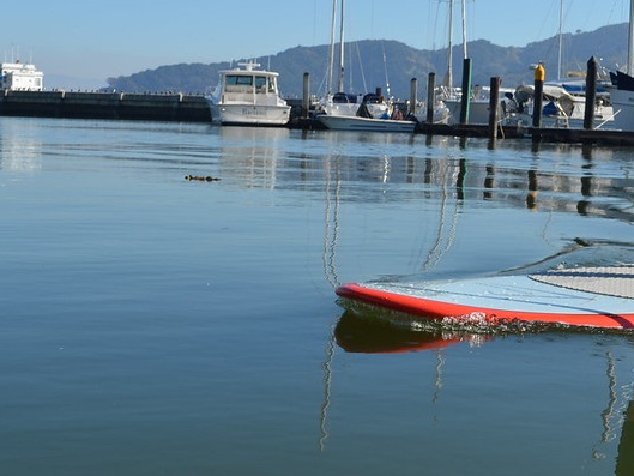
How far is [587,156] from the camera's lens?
82.8 ft

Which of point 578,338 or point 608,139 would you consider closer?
point 578,338

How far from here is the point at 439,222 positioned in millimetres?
8262

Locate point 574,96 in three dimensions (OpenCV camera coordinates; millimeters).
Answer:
(10561, -5799, 47606)

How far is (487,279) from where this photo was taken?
4651 millimetres

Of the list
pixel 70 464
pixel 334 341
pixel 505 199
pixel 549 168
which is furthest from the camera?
pixel 549 168

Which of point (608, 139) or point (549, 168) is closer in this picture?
point (549, 168)

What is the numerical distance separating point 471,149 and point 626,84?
12824mm

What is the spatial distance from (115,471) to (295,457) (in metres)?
0.39

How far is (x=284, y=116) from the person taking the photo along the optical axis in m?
51.6

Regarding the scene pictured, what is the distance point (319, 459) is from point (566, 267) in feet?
10.8

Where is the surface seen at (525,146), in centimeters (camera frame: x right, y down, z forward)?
(551, -241, 3074)

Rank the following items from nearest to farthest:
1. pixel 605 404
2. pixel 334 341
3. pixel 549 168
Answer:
1. pixel 605 404
2. pixel 334 341
3. pixel 549 168

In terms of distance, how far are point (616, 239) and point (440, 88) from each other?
157ft

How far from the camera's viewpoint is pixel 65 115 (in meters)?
75.7

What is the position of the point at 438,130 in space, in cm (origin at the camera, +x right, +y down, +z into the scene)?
(472, -421, 4549)

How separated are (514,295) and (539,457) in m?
1.79

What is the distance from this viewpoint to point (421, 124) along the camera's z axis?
47.5 metres

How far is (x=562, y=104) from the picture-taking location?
46.0m

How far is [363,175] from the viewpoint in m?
14.5

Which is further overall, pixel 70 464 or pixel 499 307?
pixel 499 307

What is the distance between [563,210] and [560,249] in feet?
10.2

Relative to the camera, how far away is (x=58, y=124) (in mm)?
49665
